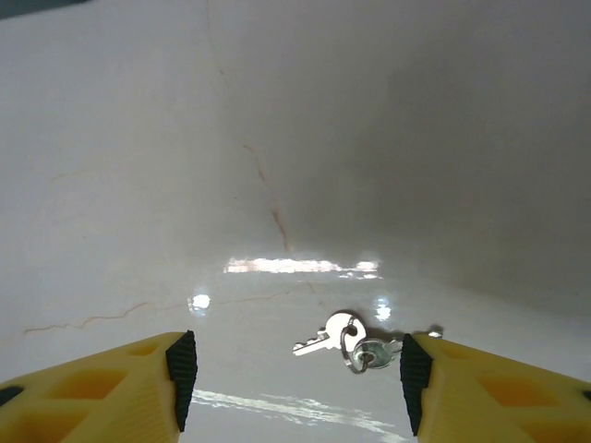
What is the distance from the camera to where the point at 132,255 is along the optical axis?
0.494 feet

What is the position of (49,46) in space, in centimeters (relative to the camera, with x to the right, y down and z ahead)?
(-9.0, -6.5, 13.3)

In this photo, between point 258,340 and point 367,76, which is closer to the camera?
point 367,76

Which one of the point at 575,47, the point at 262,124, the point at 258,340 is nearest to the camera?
the point at 575,47

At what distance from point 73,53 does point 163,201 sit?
6.2 cm

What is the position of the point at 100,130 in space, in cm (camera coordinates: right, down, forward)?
(-7.3, -3.4, 13.7)

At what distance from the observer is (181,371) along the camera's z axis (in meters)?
0.085

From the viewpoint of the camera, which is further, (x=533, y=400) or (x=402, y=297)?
(x=402, y=297)

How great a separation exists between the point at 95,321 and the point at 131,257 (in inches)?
1.88

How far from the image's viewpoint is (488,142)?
0.095 metres

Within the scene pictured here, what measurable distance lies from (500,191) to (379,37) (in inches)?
2.07

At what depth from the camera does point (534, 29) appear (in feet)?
0.277

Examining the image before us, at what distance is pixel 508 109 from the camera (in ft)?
0.298

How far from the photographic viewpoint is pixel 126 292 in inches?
6.26

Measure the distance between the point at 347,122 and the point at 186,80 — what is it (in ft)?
0.183

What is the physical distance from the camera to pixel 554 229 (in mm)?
95

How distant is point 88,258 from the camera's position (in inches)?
6.34
